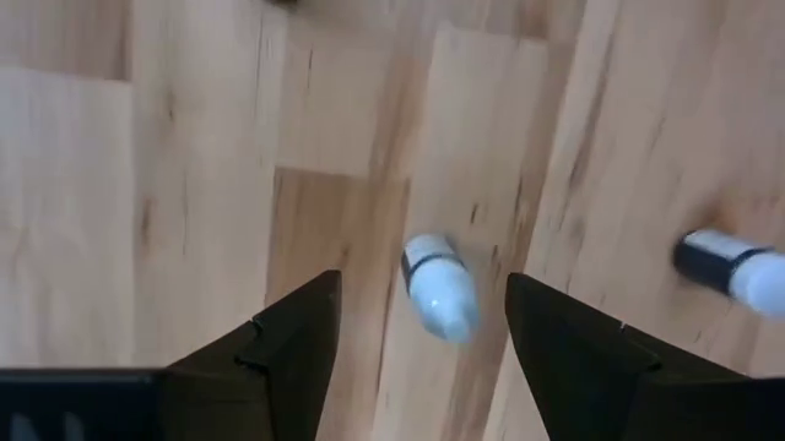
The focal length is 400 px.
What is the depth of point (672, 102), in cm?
12.7
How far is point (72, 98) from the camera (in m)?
0.117
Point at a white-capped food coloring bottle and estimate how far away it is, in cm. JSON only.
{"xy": [437, 284], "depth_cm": 10.2}
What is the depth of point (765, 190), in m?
0.137
